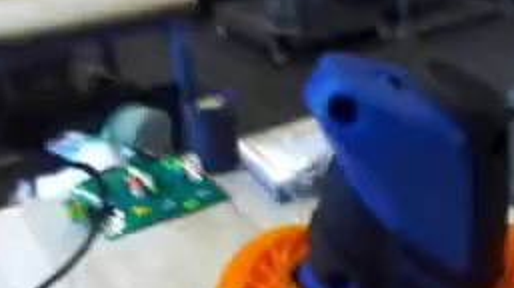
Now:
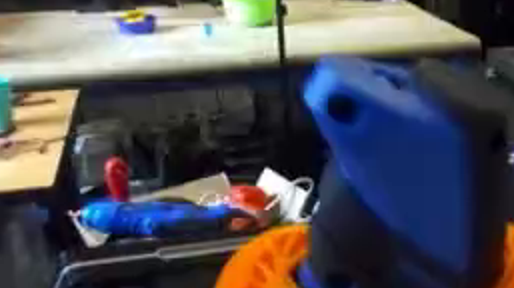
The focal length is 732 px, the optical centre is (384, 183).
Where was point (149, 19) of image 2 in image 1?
out of view
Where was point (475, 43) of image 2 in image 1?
[193, 1]
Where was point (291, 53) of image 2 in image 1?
out of view
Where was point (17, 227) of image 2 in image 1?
out of view
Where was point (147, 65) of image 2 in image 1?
out of view
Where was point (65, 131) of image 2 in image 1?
out of view
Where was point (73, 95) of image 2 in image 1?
out of view
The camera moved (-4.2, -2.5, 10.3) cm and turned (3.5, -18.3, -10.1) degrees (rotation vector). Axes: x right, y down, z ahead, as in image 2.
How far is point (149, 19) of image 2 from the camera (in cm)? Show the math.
Same point in image 1: out of view, so can't triangulate
Depth ~ 249.5 cm
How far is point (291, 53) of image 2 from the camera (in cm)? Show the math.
Same point in image 1: out of view, so can't triangulate
Depth ~ 229.5 cm
